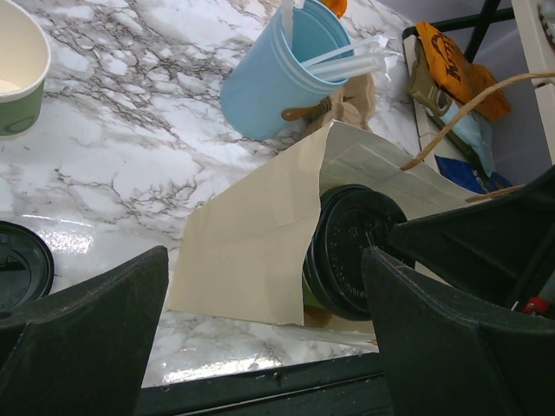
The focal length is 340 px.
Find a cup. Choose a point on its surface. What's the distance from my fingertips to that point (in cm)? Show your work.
Where the fingertips would meet: at (265, 255), depth ≈ 14.9 cm
Cup: at (269, 84), depth ≈ 38.5 cm
Ahead = object depth - fingertip depth = 38.5 - 14.9 = 23.6 cm
Right of the fingertips ≈ -0.6 cm
Down from the fingertips ≈ -16.4 cm
Distance = √(ahead² + right² + down²) = √(23.6² + (-0.6)² + (-16.4)²) = 28.7 cm
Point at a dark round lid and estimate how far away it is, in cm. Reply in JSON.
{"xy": [26, 257], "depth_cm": 30.8}
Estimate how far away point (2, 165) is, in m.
0.32
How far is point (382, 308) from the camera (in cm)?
12.1
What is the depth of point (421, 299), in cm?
8.8
